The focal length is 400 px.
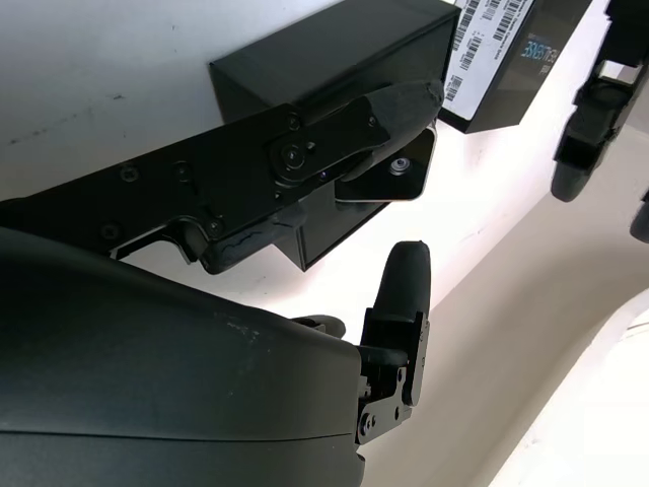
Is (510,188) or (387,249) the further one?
(510,188)

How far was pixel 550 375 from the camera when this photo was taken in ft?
3.277

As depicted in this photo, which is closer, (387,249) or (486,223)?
(387,249)

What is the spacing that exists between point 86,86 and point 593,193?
152.4 cm

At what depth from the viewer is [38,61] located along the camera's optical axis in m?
0.097

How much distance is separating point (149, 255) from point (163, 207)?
9.4 cm

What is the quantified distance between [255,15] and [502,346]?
3.771ft

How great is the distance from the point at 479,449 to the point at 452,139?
0.928 metres

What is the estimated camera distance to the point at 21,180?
11.0 cm

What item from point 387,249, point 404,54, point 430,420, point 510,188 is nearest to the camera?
point 404,54

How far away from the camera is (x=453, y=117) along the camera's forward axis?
0.747ft

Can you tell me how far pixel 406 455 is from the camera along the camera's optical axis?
98.5 cm

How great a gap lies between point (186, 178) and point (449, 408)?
1102mm

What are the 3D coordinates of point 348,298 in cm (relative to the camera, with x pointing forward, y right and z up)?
(37.8, 1.4, -5.2)

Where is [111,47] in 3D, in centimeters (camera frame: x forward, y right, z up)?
(10.7, -6.0, 5.3)

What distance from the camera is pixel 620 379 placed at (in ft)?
3.197

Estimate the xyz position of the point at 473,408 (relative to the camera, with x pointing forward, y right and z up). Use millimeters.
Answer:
(1031, 364, -427)

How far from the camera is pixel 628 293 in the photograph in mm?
1133

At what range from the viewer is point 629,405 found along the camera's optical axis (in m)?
0.935

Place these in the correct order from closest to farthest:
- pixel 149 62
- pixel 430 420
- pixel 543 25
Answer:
pixel 149 62, pixel 543 25, pixel 430 420

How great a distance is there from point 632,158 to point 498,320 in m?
0.792

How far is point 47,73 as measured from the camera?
0.100 metres

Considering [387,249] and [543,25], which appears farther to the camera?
[387,249]
